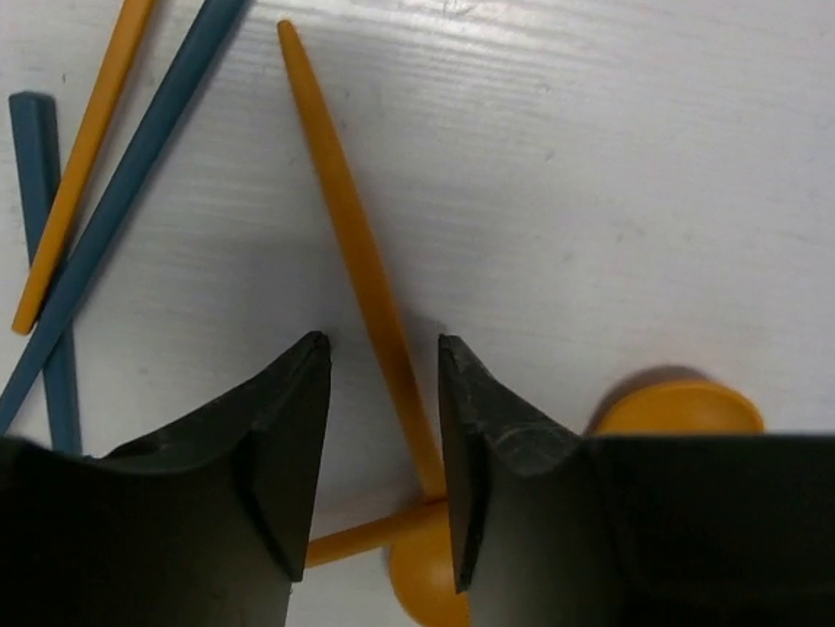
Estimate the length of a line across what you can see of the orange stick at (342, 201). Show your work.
Real size ≈ 13.2 cm
Endpoints: (283, 23), (441, 497)
Size in the image = sqrt((441 - 283)^2 + (497 - 23)^2) = 500 px
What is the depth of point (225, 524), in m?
0.070
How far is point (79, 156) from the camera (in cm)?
12.2
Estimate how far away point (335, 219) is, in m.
0.137
